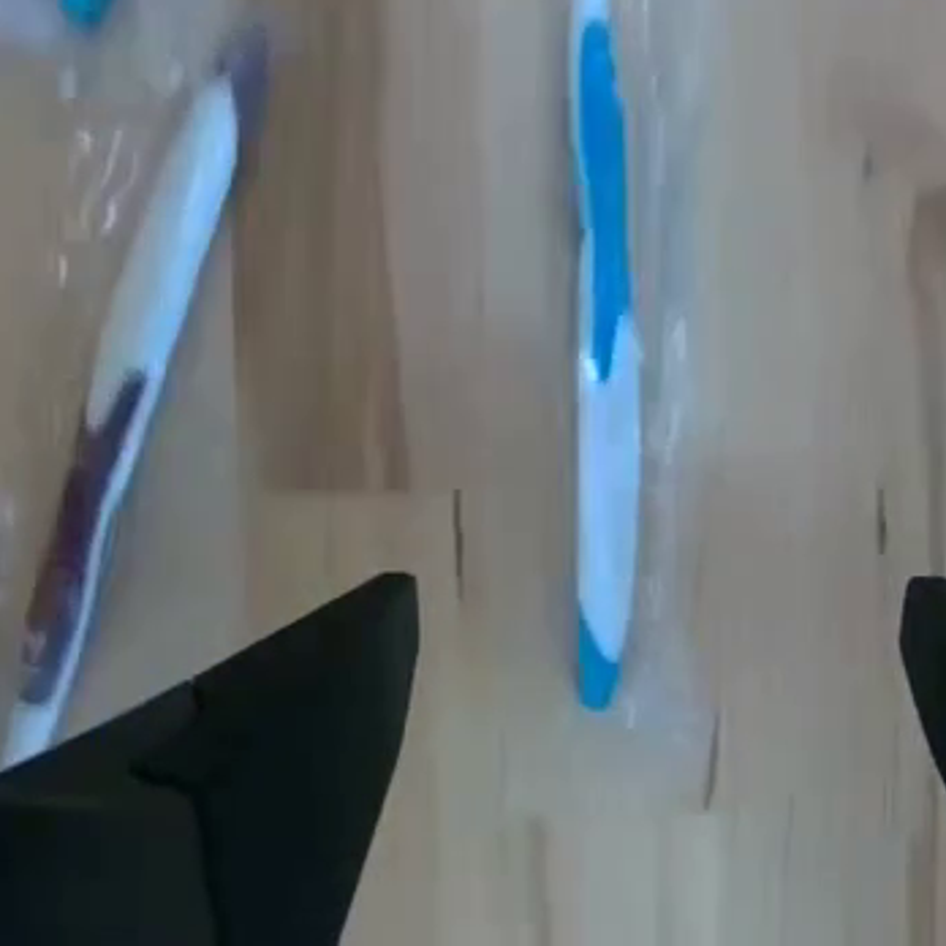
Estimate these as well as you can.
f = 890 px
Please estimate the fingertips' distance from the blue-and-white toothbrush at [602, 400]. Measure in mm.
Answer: 59
